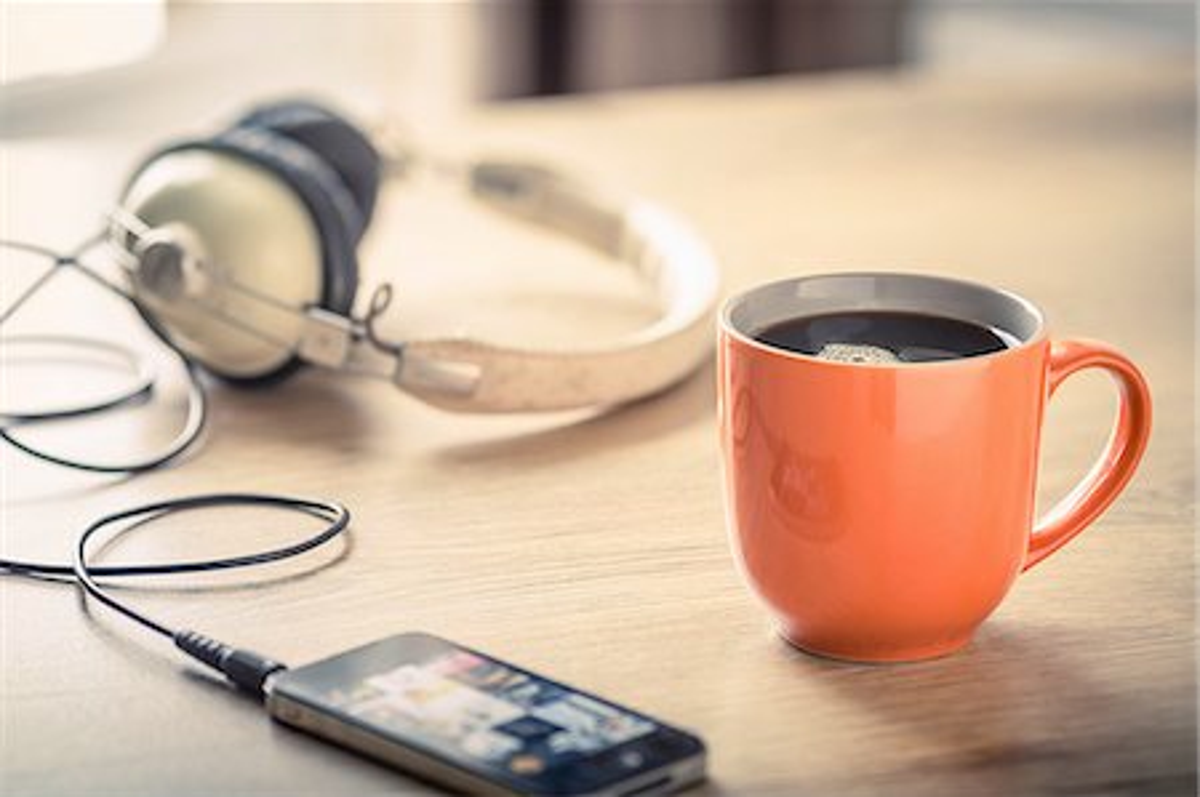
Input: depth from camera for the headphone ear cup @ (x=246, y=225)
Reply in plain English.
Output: Maybe 0.987 metres.
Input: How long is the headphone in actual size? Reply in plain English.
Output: Probably 0.192 metres.
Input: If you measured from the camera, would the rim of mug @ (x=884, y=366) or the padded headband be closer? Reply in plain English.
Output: The rim of mug is closest.
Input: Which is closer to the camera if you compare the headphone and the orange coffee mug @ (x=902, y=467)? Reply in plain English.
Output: The orange coffee mug, it seems.
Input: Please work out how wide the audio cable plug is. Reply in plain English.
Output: Looks like 0.007 metres.
